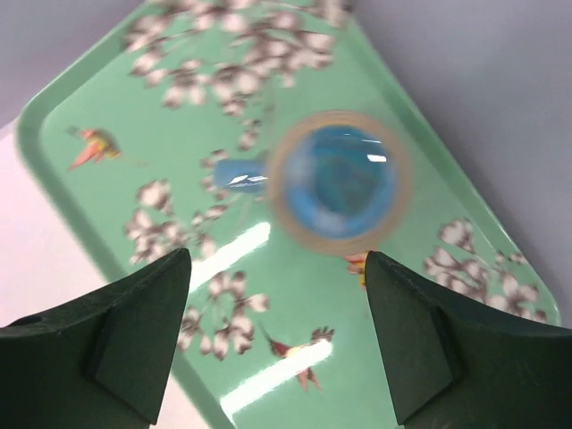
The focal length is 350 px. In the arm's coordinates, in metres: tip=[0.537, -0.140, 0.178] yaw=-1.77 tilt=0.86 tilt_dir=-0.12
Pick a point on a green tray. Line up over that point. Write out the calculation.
Green tray: pixel (141, 203)
Where the gripper would land: (296, 233)
Offset right in the picture ≈ -0.144 m
Offset up in the picture ≈ 0.025 m
Picture right, in the arm's axes = (cos(yaw), sin(yaw)) = (cos(-1.77), sin(-1.77)) = (-0.198, -0.980)
Picture up, in the arm's axes = (-sin(yaw), cos(yaw)) = (0.980, -0.198)
Move = offset right × picture right + offset up × picture up = -0.144 × (-0.198, -0.980) + 0.025 × (0.980, -0.198) = (0.053, 0.136) m
Goal = tip + move = (0.537, -0.140) + (0.053, 0.136) = (0.590, -0.004) m
Length of the move = √(0.053² + 0.136²) = 0.146 m
Lined up before the move (within 0.02 m)? 0.146 ≥ 0.02, so no
